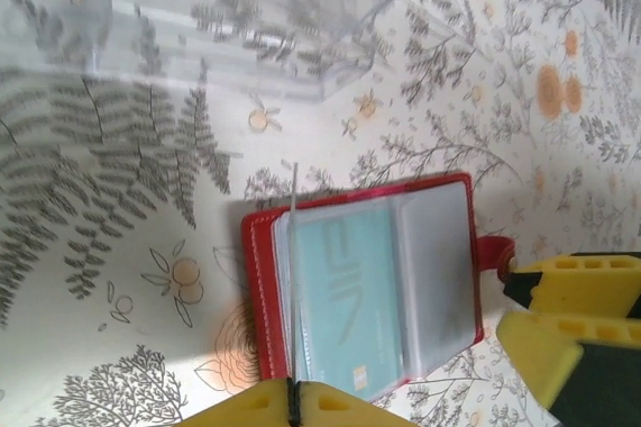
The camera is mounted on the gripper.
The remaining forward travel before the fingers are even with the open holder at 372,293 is 0.10 meters.
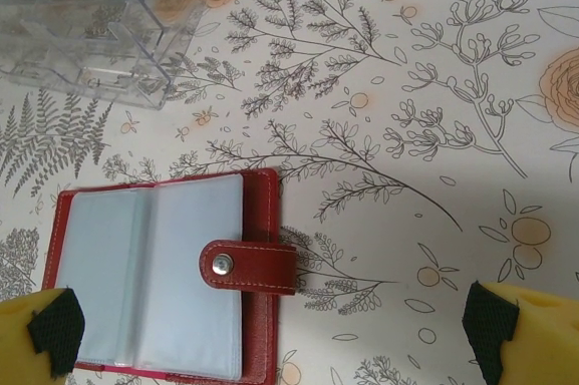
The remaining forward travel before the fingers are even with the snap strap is 0.07 meters.
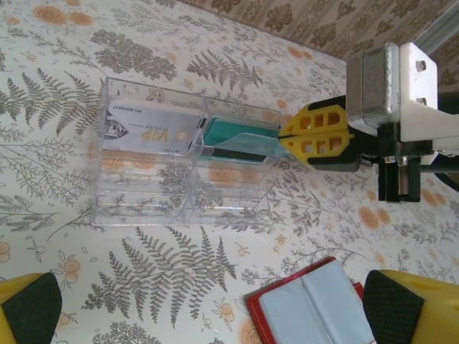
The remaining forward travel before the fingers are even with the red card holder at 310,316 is 0.17 meters.
